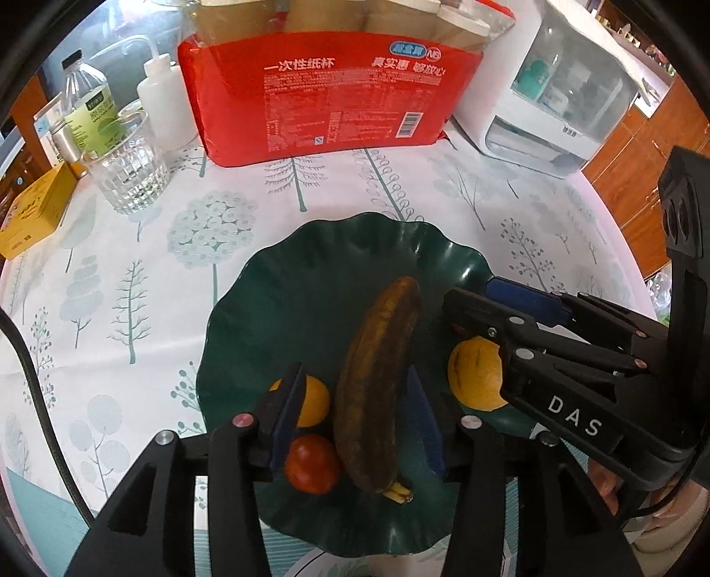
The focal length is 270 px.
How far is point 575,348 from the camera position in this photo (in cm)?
7.6

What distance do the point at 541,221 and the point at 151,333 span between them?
43.1 centimetres

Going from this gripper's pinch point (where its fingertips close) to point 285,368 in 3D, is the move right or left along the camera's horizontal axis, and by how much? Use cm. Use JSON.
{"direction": "left", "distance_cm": 4.4}

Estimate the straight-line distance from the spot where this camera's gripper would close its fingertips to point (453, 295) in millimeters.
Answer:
65

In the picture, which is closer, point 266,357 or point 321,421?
point 321,421

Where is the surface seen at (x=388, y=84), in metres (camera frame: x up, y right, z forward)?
(0.197, 0.031, 0.190)

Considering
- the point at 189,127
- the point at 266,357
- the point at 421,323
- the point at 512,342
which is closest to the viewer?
the point at 512,342

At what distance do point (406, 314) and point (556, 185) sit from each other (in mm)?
399

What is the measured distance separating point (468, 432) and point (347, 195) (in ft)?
0.743

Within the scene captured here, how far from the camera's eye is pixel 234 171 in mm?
240

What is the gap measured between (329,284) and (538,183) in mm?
361

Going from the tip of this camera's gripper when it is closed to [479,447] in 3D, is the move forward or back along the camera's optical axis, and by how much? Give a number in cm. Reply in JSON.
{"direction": "back", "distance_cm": 6.9}

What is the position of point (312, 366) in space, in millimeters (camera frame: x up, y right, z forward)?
(-43, -27, 173)

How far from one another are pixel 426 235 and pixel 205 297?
0.589 ft

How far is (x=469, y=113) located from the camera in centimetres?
28.1

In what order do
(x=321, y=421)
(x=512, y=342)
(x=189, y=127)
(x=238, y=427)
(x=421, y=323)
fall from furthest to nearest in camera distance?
1. (x=189, y=127)
2. (x=421, y=323)
3. (x=321, y=421)
4. (x=512, y=342)
5. (x=238, y=427)

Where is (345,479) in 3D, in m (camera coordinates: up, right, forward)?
(-0.113, -0.005, 0.147)

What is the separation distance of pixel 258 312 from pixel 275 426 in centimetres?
11.1

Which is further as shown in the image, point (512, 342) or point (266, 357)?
point (266, 357)

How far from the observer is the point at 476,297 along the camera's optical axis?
12.9cm

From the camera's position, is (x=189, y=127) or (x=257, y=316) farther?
(x=189, y=127)

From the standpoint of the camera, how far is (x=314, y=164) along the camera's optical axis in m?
0.256

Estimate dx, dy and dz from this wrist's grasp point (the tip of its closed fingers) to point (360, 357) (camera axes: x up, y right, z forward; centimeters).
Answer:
(0.4, 0.4, 1.6)

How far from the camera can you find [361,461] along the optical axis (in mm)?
127

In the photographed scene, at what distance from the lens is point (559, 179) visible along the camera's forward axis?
0.341 meters

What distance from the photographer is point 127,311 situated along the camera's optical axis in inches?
6.70

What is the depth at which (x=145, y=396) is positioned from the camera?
0.492ft
